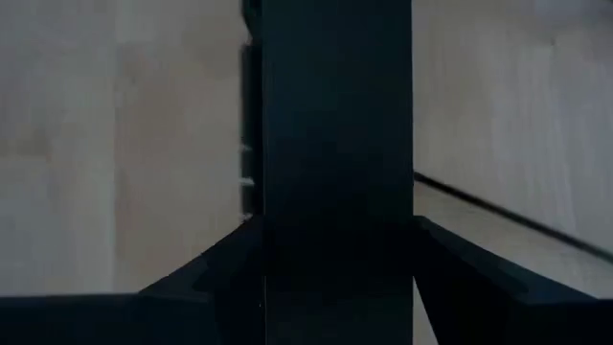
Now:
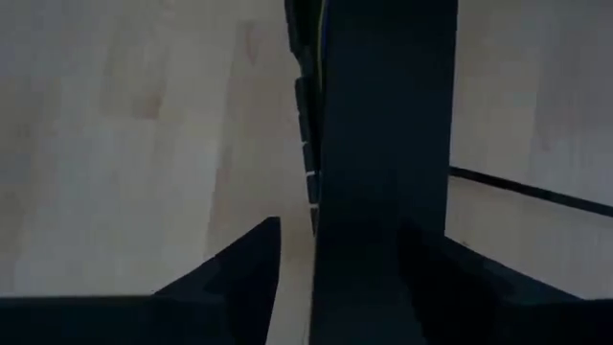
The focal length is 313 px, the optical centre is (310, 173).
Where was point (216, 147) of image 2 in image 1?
[114, 173]
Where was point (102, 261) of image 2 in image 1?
hidden
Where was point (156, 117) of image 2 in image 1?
[48, 154]
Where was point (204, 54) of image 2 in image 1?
[89, 84]
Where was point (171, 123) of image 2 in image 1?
[65, 157]
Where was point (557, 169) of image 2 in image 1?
[435, 136]
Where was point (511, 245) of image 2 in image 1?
hidden
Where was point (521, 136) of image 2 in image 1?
hidden
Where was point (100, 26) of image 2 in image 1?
out of view
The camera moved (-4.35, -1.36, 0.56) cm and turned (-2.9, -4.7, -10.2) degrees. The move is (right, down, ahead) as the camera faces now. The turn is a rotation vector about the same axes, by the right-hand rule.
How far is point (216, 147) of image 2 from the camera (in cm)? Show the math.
In image 1: (114, 173)
Lens distortion: small
Corrected for the turn = (114, 173) rotated by (2.9, 4.7, 10.2) degrees = (152, 127)
Parallax in x = 152 - 216 = -64 px
Pixels from centre = 152 - 310 = -158 px
Depth = (focal length * move right - pixels from centre * move ahead) / parallax = (313 * (-4.35) - (-158) * 0.56) / (-64) = (-1361.55 - (-88.48)) / (-64) = -1273.07 / (-64) = 19.9 cm
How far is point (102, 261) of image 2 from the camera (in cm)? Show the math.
In image 1: hidden, so can't triangulate
Depth ≈ 19.7 cm
